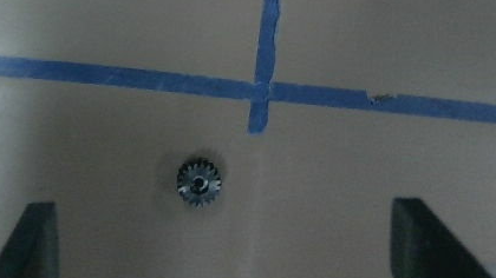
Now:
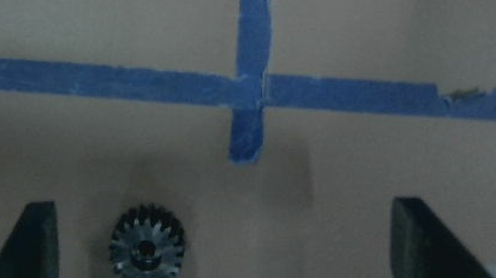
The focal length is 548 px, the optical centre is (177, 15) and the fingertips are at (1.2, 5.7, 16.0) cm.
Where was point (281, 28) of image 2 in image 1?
[281, 55]
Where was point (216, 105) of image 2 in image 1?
[242, 99]
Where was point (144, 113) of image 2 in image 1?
[199, 103]
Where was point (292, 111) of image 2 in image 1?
[284, 104]
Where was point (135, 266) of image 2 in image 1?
[192, 192]
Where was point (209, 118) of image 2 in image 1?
[237, 107]
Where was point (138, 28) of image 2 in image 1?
[199, 52]
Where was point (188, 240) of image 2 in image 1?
[221, 179]
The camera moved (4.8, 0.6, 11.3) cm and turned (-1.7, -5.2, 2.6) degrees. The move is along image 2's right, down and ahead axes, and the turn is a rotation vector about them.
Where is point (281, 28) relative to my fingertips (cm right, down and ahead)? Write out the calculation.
In image 1: (281, 55)
Lens distortion: small
With the camera's turn undone = (281, 55) rotated by (1.7, 5.2, -2.6) degrees = (335, 33)
Disparity in x = 335 - 281 = 54 px
Pixels from centre = 335 - 177 = 158 px
Depth = (focal length * move right - pixels from centre * move ahead) / disparity = (548 * 4.8 - 158 * 11.3) / 54 = (2630.4 - 1785.4) / 54 = 845 / 54 = 15.6 cm
Right of the camera = (x - centre x) * depth / focal length = (281 - 177) * 15.6 / 548 = 3.0 cm
Down from the camera = (y - centre y) * depth / focal length = (28 - 15) * 15.6 / 548 = 0.4 cm
Offset = (right, down, depth) - fingertips = (3.0, 0.4, 15.6) - (1.2, 5.7, 16.0) = (1.8, -5.3, -0.4) cm
Between the fingers? no
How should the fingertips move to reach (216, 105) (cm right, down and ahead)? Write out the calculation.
In image 1: (242, 99)
Lens distortion: small
With the camera's turn undone = (242, 99) rotated by (1.7, 5.2, -2.6) degrees = (296, 79)
Disparity in x = 296 - 216 = 80 px
Pixels from centre = 296 - 177 = 119 px
Depth = (focal length * move right - pixels from centre * move ahead) / disparity = (548 * 4.8 - 119 * 11.3) / 80 = (2630.4 - 1344.7) / 80 = 1285.7 / 80 = 16.1 cm
Right of the camera = (x - centre x) * depth / focal length = (216 - 177) * 16.1 / 548 = 1.1 cm
Down from the camera = (y - centre y) * depth / focal length = (105 - 15) * 16.1 / 548 = 2.6 cm
Offset = (right, down, depth) - fingertips = (1.1, 2.6, 16.1) - (1.2, 5.7, 16.0) = (-0.1, -3.1, 0.1) cm
Between the fingers? no
